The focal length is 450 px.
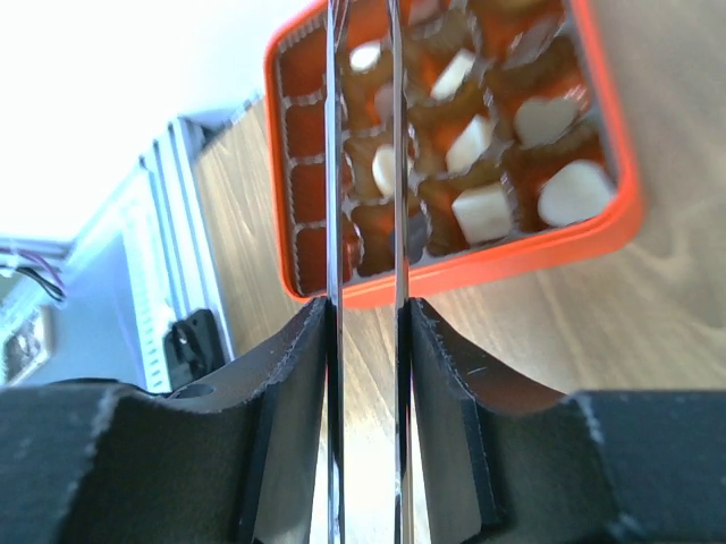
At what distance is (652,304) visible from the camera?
20.0 cm

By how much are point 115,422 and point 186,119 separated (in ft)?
1.62

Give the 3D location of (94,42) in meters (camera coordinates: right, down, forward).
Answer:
(-0.227, -0.193, 0.363)

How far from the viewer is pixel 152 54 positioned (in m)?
0.39

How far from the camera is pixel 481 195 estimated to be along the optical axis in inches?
8.95

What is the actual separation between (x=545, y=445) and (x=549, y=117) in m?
0.22

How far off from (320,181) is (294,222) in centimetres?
3.4

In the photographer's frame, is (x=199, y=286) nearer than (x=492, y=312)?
No

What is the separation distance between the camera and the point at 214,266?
1.282 feet

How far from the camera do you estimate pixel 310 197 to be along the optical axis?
280 mm

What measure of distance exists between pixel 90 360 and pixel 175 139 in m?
0.27

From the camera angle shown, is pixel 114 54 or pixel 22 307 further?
pixel 22 307

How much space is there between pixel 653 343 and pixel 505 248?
0.273 ft

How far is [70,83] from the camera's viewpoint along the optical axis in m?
0.39

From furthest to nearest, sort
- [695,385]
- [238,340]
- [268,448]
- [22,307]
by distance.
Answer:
[22,307] → [238,340] → [695,385] → [268,448]

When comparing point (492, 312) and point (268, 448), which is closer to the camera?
point (268, 448)

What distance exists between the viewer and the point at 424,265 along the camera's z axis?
210 millimetres

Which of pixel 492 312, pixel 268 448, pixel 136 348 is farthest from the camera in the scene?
pixel 136 348

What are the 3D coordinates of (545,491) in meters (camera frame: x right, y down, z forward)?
(0.016, 0.019, 0.039)

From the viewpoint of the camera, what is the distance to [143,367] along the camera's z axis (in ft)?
1.42

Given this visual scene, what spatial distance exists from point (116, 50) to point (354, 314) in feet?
1.02

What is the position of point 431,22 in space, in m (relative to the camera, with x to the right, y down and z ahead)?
(0.036, -0.143, 0.247)

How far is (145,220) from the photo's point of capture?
467 millimetres
